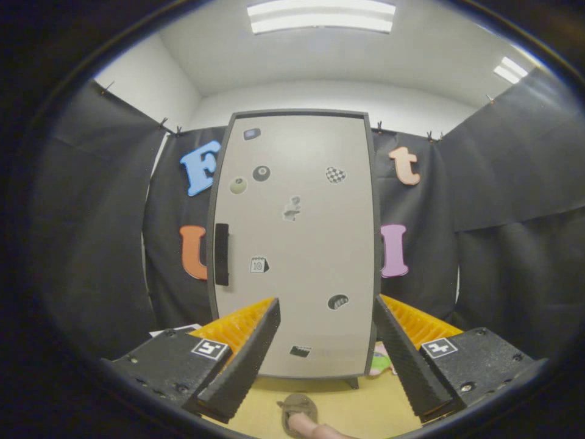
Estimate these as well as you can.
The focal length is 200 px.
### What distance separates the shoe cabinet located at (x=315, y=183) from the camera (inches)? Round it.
about 18 inches

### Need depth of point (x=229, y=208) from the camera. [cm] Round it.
about 46 centimetres

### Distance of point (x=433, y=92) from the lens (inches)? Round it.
about 49 inches

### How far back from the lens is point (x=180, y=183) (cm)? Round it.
about 116 centimetres

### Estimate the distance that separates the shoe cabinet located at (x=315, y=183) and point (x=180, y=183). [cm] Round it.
about 110 centimetres

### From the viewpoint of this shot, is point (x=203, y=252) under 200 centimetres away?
yes

